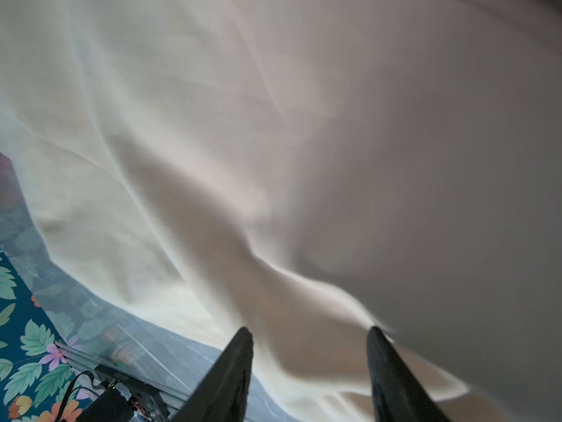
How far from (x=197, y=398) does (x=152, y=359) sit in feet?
1.212

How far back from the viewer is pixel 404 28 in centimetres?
8.0

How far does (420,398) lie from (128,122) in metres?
0.152

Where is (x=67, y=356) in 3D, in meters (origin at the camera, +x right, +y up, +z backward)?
(-0.495, -0.319, -0.625)

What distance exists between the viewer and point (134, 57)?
0.109 metres

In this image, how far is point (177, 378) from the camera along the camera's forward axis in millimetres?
344

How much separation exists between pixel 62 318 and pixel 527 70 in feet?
2.326

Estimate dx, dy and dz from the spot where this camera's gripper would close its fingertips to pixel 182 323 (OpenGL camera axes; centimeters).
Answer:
(-7.5, -2.3, -7.4)

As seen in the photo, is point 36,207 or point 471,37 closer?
point 471,37

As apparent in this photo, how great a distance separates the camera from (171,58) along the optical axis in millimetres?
104

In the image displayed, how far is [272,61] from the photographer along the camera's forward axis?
9.3cm

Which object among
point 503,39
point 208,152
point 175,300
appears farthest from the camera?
point 175,300

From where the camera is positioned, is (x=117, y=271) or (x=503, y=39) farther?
(x=117, y=271)

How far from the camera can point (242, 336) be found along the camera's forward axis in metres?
0.090

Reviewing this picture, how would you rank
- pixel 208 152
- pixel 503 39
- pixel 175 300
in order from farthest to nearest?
pixel 175 300
pixel 208 152
pixel 503 39

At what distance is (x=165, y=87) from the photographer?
10.9 centimetres

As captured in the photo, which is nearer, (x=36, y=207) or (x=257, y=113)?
(x=257, y=113)

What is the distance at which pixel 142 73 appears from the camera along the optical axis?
11.0 cm

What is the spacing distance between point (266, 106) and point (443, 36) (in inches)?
2.72

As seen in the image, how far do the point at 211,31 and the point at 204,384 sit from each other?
0.377 feet

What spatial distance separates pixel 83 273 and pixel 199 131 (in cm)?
14.0

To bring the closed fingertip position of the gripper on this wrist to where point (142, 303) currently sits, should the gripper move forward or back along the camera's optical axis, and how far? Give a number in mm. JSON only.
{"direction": "forward", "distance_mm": 74}

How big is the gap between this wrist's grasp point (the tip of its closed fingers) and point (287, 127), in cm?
8.1

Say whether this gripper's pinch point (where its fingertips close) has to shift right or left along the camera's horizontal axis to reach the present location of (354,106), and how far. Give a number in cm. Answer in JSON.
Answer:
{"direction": "right", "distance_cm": 2.0}

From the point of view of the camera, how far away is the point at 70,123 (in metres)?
0.146

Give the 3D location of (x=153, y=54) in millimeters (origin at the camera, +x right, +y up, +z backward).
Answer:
(-54, 63, -106)

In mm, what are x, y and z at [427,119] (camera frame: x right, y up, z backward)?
(58, 34, -86)
